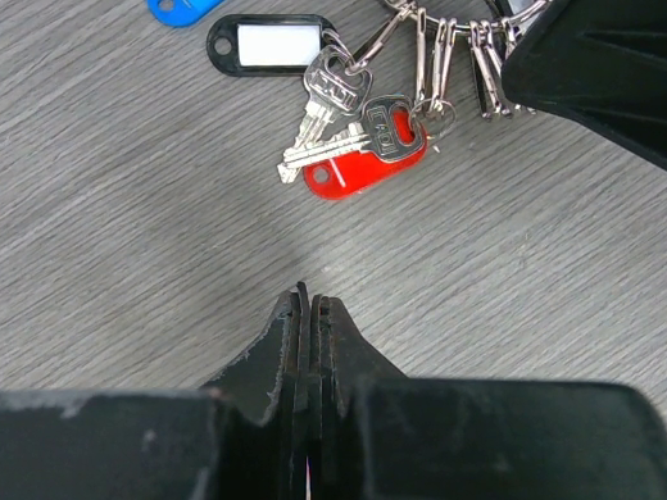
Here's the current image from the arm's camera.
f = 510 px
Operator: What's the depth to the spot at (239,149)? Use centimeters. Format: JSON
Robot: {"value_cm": 18.5}
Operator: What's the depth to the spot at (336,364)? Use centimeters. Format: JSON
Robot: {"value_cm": 9.1}
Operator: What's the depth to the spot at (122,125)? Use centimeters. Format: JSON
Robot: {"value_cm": 18.0}
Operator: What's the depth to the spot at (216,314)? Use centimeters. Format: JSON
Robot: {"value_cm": 18.7}
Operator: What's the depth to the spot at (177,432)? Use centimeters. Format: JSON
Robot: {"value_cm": 3.2}
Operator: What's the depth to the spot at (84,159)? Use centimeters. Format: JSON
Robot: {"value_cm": 17.9}
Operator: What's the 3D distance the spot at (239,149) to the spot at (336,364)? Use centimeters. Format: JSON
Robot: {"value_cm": 11.6}
